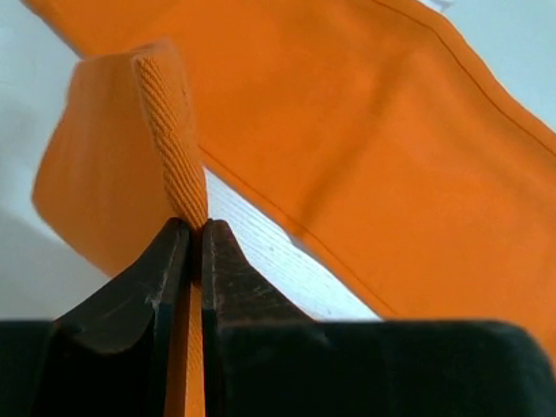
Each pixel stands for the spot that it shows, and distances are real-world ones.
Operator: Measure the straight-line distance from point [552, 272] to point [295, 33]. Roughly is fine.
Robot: Looks like 13 inches.
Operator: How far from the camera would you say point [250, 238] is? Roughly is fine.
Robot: About 16 inches from the camera.
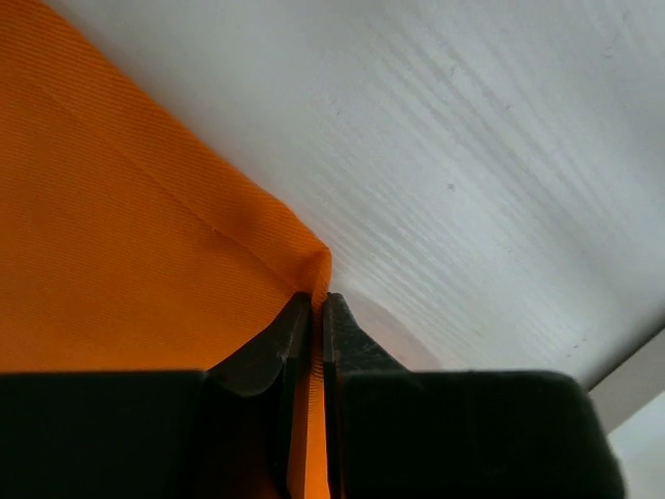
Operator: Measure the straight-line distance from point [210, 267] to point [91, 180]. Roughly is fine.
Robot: Looks like 2 inches.
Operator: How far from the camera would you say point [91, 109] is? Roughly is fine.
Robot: About 5 inches from the camera.
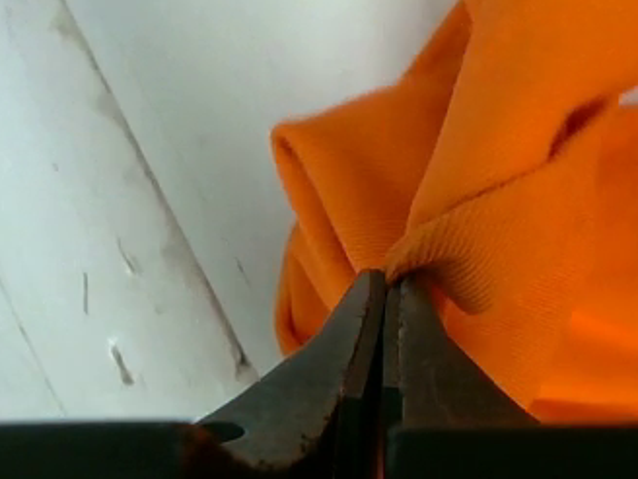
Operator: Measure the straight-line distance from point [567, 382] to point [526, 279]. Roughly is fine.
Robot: Looks like 5 inches.
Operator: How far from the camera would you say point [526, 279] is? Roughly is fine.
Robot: About 6 inches from the camera.
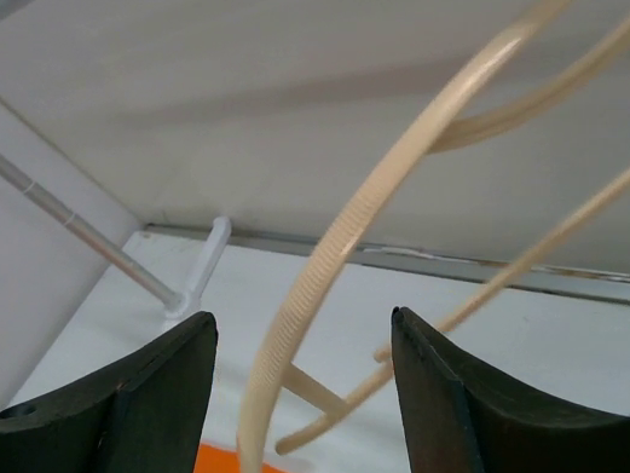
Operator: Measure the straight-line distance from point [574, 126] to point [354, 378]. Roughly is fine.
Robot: Looks like 14 inches.
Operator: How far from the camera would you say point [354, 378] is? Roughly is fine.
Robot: About 23 inches from the camera.
